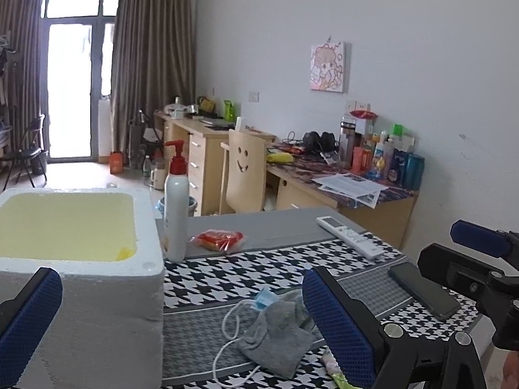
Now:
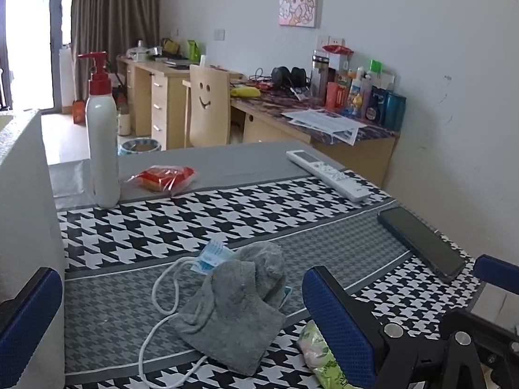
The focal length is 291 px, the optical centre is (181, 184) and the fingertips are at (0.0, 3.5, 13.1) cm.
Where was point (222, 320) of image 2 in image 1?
[272, 340]
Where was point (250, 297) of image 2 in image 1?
[291, 325]
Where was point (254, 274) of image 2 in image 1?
[294, 309]
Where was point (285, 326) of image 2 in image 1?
[312, 348]
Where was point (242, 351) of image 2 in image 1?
[286, 360]
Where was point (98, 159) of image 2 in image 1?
[175, 224]
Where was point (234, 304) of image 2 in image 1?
[281, 329]
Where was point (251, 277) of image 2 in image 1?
[292, 311]
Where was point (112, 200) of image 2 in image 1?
[180, 256]
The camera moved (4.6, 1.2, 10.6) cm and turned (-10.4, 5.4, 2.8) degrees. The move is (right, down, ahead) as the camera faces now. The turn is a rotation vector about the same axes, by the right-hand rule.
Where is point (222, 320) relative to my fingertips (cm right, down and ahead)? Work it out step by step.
Match in image 1: (272, 340)
Lens distortion: too large to triangulate
Estimated depth: about 18.4 cm
Right of the camera: about 2.8 cm
Down from the camera: about 9.4 cm
Offset = (right, down, depth) - fingertips = (2.8, 9.4, 18.4) - (0.0, 3.5, 13.1) = (2.8, 5.9, 5.3) cm
If I closed now, would that point be between the fingertips? no
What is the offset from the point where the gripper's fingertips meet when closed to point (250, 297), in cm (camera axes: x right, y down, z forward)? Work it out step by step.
Match in image 1: (291, 325)
Lens distortion: too large to triangulate
Estimated depth: about 18.2 cm
Right of the camera: about 4.7 cm
Down from the camera: about 7.7 cm
Offset = (right, down, depth) - fingertips = (4.7, 7.7, 18.2) - (0.0, 3.5, 13.1) = (4.7, 4.2, 5.1) cm
If I closed now, would that point be between the fingertips? no
